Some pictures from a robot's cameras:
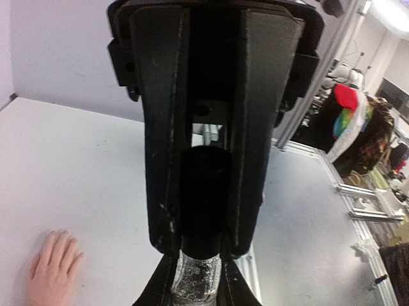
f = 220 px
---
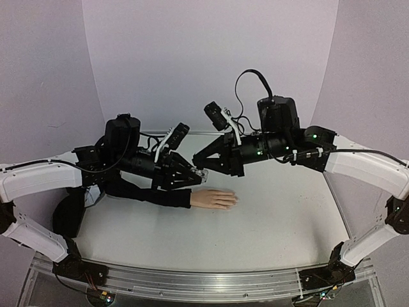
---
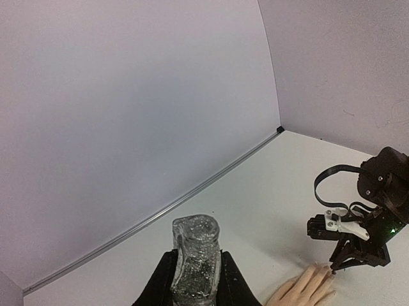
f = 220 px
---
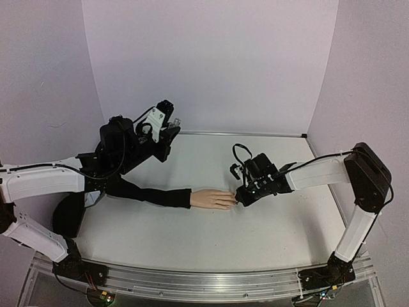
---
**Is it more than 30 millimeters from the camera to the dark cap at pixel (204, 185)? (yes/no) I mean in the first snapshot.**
Yes.

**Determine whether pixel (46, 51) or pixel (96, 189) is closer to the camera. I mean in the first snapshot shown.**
Going with pixel (96, 189).

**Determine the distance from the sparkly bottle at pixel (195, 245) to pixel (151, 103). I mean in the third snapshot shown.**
I'd say 506 millimeters.

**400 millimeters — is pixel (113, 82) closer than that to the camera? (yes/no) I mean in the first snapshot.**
No.

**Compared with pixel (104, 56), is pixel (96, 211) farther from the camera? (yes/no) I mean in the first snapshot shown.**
No.

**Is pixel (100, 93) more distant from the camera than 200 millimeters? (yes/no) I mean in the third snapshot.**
Yes.

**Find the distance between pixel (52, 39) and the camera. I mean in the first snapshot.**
About 525 millimeters.

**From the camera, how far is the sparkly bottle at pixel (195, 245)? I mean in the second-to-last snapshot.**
That's 83 millimeters.

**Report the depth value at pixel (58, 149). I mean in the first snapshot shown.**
Estimated at 491 millimeters.

